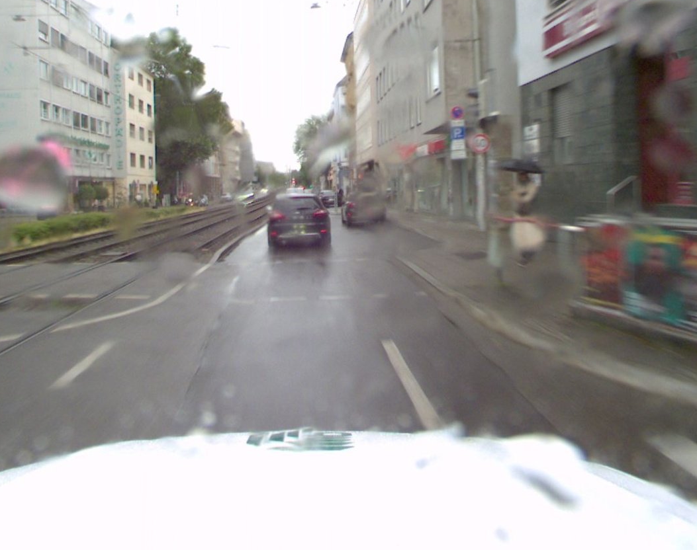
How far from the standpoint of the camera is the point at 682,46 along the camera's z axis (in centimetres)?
1069

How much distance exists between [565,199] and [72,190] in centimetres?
3868

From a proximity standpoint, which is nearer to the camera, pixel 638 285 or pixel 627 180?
pixel 638 285

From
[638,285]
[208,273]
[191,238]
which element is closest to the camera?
[638,285]

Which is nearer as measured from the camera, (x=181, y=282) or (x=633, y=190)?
(x=181, y=282)

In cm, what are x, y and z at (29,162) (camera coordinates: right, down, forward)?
(-2460, -845, 4659)

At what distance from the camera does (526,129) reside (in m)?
16.8

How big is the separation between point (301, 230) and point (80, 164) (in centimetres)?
4614

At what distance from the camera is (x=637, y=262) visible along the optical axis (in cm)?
604

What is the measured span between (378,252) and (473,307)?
709 cm

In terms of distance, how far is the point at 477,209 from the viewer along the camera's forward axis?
75.2 feet

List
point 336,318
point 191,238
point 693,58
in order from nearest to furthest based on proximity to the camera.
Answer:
point 336,318 < point 693,58 < point 191,238

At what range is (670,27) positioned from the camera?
10.5 metres

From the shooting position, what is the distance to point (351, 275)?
11.0m

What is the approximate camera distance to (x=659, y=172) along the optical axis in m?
12.4

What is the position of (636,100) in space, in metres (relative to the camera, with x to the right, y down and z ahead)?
(5.38, -3.31, 12.36)

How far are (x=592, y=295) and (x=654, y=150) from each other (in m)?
7.08

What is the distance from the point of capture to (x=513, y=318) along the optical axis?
6.77m

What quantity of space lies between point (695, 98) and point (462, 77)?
11150 mm

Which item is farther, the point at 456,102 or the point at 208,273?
the point at 456,102

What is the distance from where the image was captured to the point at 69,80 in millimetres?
52734

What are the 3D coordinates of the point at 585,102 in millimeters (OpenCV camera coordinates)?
(4848, -3571, 13443)

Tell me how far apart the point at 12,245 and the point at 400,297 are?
47.5 ft
